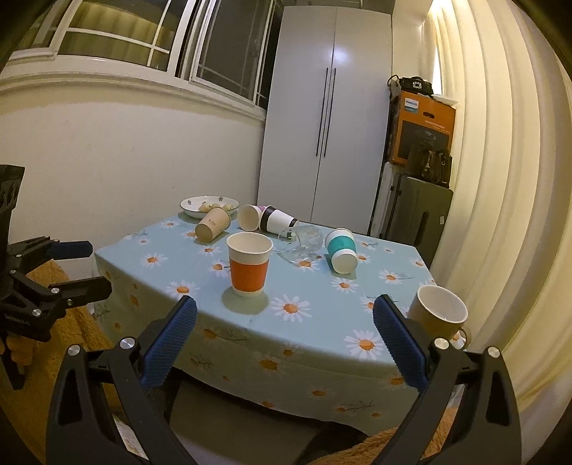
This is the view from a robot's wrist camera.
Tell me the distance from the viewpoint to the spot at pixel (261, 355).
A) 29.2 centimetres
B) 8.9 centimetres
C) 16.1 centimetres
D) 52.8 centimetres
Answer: A)
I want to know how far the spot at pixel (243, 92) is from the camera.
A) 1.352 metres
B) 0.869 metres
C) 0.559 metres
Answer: A)
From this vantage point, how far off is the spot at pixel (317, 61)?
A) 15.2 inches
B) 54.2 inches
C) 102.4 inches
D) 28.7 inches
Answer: B)
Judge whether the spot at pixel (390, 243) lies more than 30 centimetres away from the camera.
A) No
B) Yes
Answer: B)
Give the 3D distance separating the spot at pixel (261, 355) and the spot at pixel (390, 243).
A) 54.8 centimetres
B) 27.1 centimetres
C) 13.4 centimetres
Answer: A)
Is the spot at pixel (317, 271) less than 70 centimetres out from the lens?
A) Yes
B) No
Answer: A)
